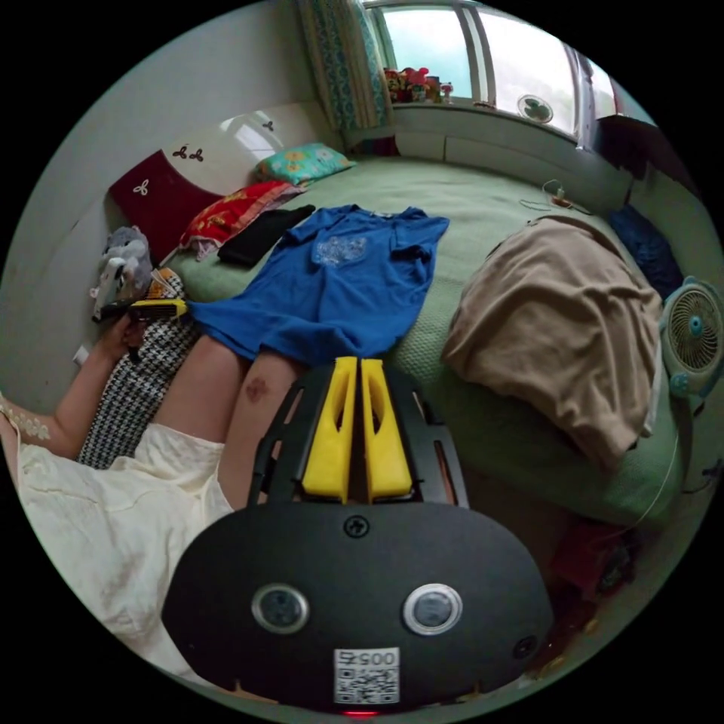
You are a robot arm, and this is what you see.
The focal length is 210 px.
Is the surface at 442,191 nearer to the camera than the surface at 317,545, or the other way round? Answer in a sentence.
The nearer to the camera, of the surface at 317,545 and the surface at 442,191, is the surface at 317,545.
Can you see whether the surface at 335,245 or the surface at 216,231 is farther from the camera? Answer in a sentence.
Ranking the surface at 335,245 and the surface at 216,231 by depth, the farther comes out as the surface at 216,231.
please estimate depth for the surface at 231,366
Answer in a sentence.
The camera is separated from the surface at 231,366 by 35.5 cm.
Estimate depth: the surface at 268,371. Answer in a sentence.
Measured from the camera, the surface at 268,371 is 29.1 cm away.
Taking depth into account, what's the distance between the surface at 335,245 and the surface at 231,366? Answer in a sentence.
The real-world distance between the surface at 335,245 and the surface at 231,366 is approximately 42.4 cm.
